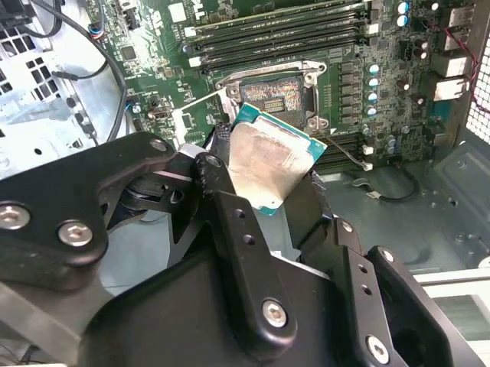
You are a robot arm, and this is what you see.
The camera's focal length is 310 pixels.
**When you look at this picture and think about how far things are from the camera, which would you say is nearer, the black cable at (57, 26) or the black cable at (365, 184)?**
the black cable at (57, 26)

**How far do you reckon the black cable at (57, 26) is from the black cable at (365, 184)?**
around 0.320m

